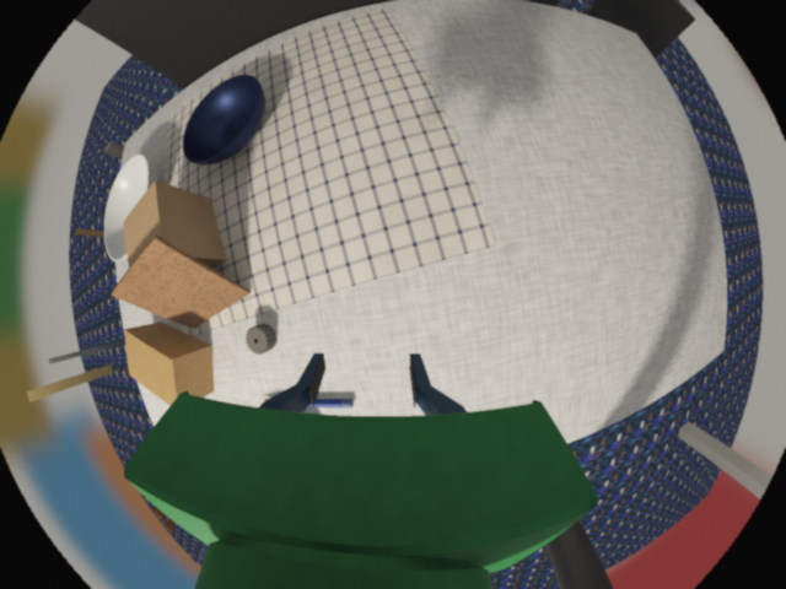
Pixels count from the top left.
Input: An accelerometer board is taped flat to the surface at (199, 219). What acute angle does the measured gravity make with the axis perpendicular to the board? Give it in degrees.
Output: 90
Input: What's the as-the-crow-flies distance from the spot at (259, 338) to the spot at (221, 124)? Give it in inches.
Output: 12.1
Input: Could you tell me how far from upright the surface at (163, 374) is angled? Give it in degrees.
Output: 90
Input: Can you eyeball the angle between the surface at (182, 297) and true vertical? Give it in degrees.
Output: 27
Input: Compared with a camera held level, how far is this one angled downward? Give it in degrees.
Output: 83
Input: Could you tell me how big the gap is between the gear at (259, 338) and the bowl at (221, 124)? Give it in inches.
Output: 7.9
